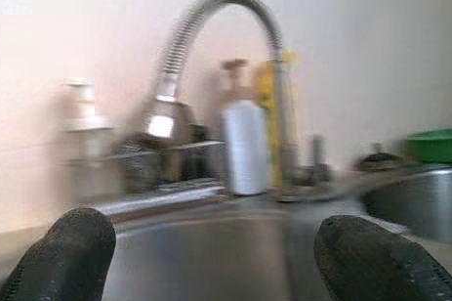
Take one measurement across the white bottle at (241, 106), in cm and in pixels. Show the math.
True size ~ 18.7 cm
Endpoints: (237, 59), (251, 194)
Size in pixels = sqrt((251 - 237)**2 + (194 - 59)**2) = 136 px
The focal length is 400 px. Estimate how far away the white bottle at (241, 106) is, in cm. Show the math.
Distance = focal length * true size / size in pixels = 400 * 18.7 / 136 = 55.0 cm
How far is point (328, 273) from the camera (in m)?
0.10
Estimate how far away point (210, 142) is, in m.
0.53
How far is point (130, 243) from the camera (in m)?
0.47
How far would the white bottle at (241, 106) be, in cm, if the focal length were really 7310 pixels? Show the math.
Distance = focal length * true size / size in pixels = 7310 * 18.7 / 136 = 1005.1 cm
